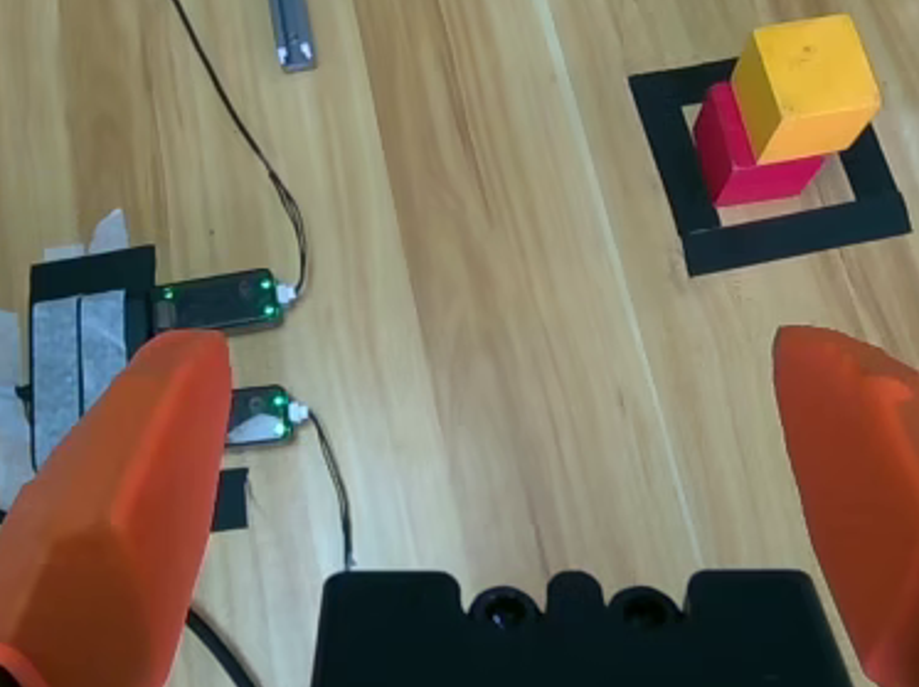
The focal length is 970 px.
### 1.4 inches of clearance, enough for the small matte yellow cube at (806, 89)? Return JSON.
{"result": false}

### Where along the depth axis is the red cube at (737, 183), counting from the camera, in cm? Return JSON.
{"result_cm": 40.7}

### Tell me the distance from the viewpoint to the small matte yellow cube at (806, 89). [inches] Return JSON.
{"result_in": 14.0}

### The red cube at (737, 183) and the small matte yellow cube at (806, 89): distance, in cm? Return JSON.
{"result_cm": 6.0}

